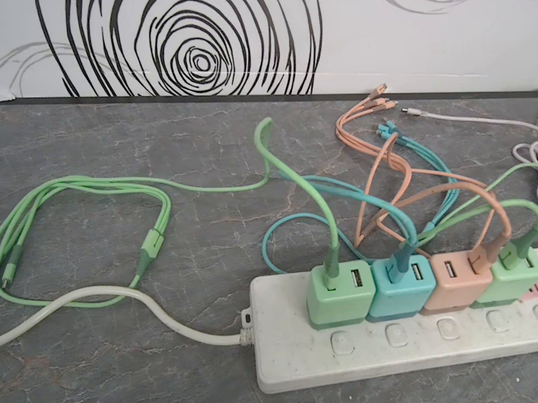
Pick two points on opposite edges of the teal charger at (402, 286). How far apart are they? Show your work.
Physical span ≈ 4.1 cm
Edge pixels: (375, 291), (435, 282)
Span in the image = √((435 - 375)² + (291 - 282)²) = 61 px
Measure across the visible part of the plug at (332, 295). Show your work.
Physical span ≈ 4.4 cm
Edge pixels: (307, 299), (375, 289)
Span in the image = √((375 - 307)² + (299 - 289)²) = 69 px
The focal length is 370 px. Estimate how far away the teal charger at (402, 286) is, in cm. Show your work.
Distance = focal length × physical span / span in the image = 370 × 4.1 / 61 = 24.9 cm
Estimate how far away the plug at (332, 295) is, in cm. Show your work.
Distance = focal length × physical span / span in the image = 370 × 4.4 / 69 = 23.6 cm
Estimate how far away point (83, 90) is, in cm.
45.7
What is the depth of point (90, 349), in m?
0.28
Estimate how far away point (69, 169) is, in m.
0.37
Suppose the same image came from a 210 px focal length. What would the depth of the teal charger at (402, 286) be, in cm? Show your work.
Distance = focal length × physical span / span in the image = 210 × 4.1 / 61 = 14.1 cm
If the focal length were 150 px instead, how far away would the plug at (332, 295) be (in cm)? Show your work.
Distance = focal length × physical span / span in the image = 150 × 4.4 / 69 = 9.6 cm
